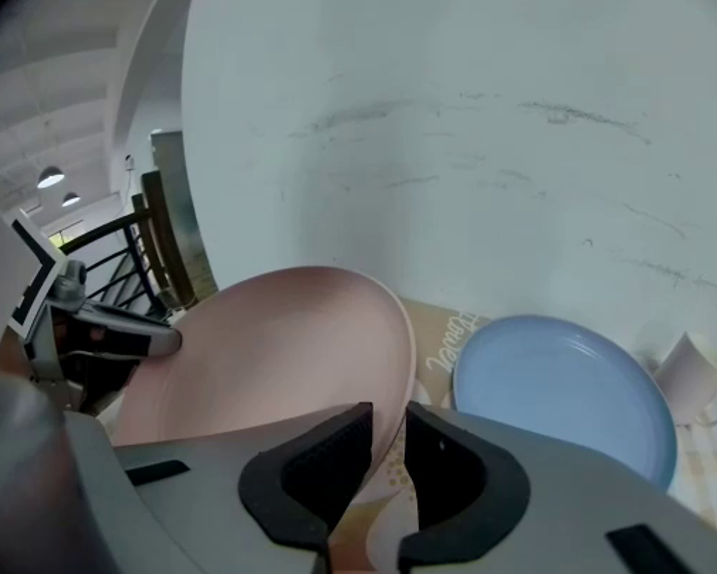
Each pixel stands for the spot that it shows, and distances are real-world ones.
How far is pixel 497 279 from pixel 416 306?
0.128 m

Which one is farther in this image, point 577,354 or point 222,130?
point 222,130

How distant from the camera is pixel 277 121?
0.349 meters

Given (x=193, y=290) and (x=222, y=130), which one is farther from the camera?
(x=193, y=290)

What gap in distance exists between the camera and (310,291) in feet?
0.689

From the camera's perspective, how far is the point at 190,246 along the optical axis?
11.624 ft

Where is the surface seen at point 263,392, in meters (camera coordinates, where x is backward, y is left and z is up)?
(-0.160, 0.080, -0.085)

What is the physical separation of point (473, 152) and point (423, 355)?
10.05 inches

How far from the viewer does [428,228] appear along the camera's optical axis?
0.936 feet

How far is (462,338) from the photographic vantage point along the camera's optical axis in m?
0.251

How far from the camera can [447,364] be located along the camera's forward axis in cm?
21.9

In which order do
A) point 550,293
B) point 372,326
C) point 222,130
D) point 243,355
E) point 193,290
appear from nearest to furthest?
point 372,326 → point 243,355 → point 550,293 → point 222,130 → point 193,290

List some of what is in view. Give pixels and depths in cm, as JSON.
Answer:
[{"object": "blue plate", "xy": [561, 392], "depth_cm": 14.8}]

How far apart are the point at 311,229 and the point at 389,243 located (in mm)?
166

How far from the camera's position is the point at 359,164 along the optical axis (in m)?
0.303

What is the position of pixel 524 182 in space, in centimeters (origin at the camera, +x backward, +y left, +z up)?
(-19.4, -19.1, 12.7)

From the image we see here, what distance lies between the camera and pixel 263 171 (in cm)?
41.9

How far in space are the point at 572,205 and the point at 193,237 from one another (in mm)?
4782
